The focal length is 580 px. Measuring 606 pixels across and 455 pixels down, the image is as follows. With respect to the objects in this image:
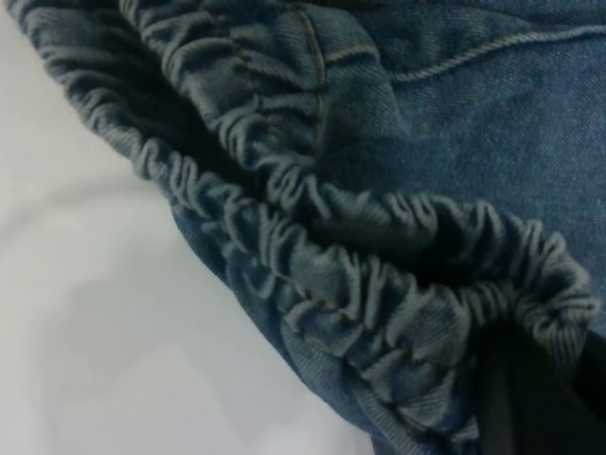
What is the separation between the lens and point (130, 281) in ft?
0.507

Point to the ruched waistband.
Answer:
[379,285]

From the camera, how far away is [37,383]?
153 millimetres

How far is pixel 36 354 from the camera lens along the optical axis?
0.498 feet

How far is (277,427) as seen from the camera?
16.6 centimetres

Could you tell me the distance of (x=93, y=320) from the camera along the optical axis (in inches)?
6.08

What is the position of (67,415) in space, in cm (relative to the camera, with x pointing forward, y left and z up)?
(15.6, 6.4, -4.8)

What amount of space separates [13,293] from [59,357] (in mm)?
20

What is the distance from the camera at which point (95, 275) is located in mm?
153

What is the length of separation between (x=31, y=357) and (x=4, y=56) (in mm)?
76

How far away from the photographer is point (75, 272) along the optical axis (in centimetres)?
15.2

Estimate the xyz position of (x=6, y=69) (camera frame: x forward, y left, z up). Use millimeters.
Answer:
(141, 73, 40)

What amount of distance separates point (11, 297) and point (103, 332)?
24 mm

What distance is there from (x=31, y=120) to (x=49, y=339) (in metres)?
0.056

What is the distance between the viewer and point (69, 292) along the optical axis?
0.152 m
